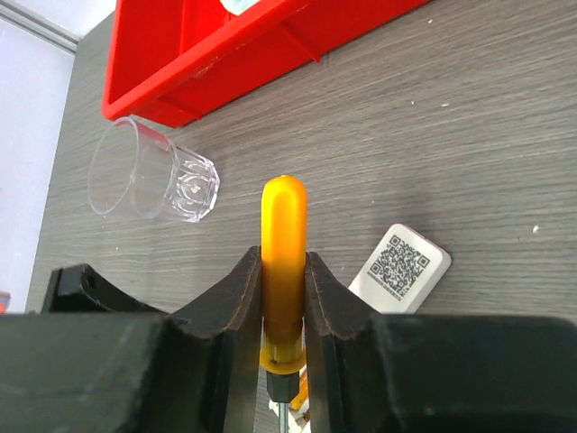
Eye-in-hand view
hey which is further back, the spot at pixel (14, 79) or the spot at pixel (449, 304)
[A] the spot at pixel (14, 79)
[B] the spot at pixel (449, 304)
A
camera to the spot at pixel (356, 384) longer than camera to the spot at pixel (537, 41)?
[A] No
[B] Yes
A
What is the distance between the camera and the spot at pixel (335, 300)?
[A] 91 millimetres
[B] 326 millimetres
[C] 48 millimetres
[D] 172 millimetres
A
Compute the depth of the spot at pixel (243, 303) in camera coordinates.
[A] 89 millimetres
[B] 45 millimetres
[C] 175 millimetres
A
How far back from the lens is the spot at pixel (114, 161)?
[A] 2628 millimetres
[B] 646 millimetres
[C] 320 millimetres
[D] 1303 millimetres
C
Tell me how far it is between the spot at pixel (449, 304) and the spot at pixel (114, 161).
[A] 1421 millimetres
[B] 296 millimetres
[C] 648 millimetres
B
